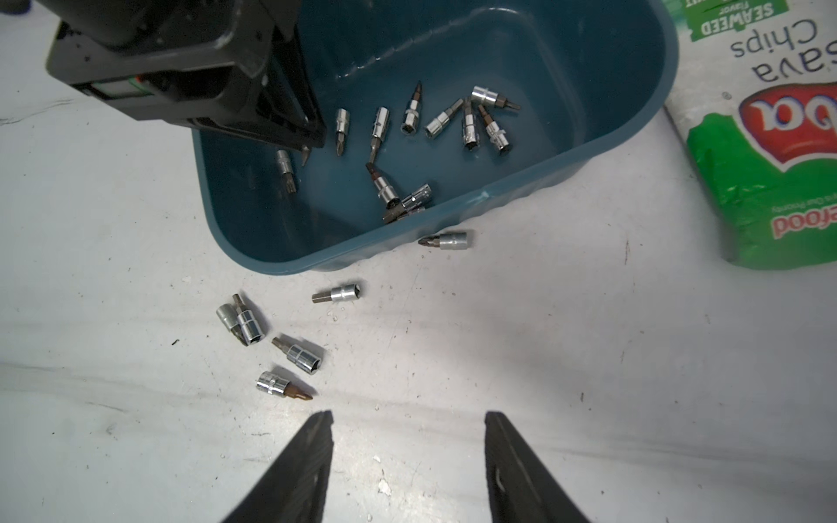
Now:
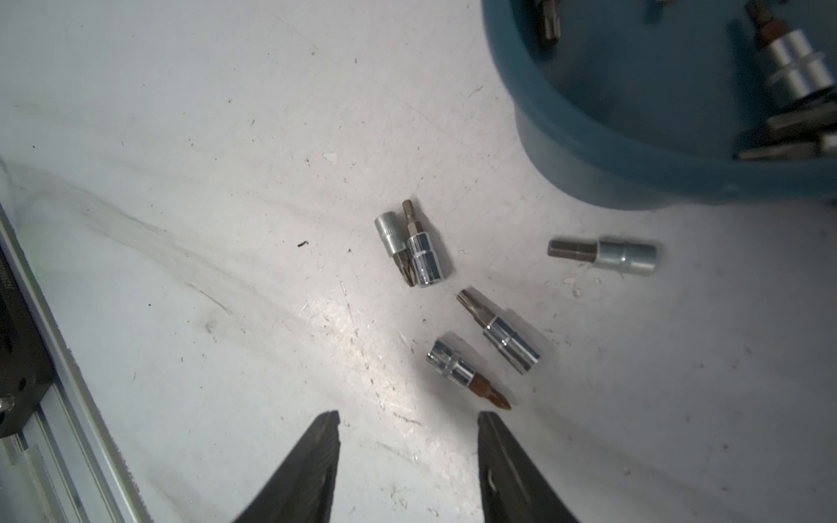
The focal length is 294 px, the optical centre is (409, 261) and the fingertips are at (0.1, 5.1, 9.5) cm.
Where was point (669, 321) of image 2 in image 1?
[377, 318]
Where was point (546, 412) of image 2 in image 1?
[333, 392]
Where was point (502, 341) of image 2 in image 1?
[296, 359]
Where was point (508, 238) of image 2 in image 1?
[297, 299]
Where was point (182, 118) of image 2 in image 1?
[71, 279]
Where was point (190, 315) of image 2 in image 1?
[92, 427]
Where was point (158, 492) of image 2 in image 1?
out of view
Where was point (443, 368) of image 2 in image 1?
[268, 389]
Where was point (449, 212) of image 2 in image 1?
[263, 294]
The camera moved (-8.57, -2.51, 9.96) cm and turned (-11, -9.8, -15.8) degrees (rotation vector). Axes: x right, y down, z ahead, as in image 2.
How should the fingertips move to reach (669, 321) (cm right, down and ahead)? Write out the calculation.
Same point in image 1: (377, 318)
Lens distortion: small
Without the rotation = (377, 318) rotated by (11, 9.8, 15.8) degrees = (421, 258)
Parallax in x = 421 − 669 = -248 px
Pixels from centre = 421 − 409 = 12 px
Depth = (focal length × move right − pixels from centre × move ahead) / parallax = (294 × (-8.57) − 12 × 9.96) / (-248) = (-2519.58 − 119.52) / (-248) = -2639.1 / (-248) = 10.6 cm
Right of the camera ≈ 9.4 cm
Down from the camera ≈ 2.0 cm
From the fingertips = (right, down, depth) − fingertips = (9.4, 2.0, 10.6) − (0.1, 5.1, 9.5) = (9.3, -3.1, 1.1) cm
Would closing now pinch that exact spot? no
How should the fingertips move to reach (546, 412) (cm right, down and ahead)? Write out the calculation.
Same point in image 1: (333, 392)
Lens distortion: small
Without the rotation = (333, 392) rotated by (11, 9.8, 15.8) degrees = (365, 310)
Parallax in x = 365 − 546 = -181 px
Pixels from centre = 365 − 409 = -44 px
Depth = (focal length × move right − pixels from centre × move ahead) / parallax = (294 × (-8.57) − (-44) × 9.96) / (-181) = (-2519.58 − (-438.24)) / (-181) = -2081.34 / (-181) = 11.5 cm
Right of the camera ≈ 5.4 cm
Down from the camera ≈ 5.5 cm
From the fingertips = (right, down, depth) − fingertips = (5.4, 5.5, 11.5) − (0.1, 5.1, 9.5) = (5.3, 0.4, 2.0) cm
Would closing now pinch that exact spot? no
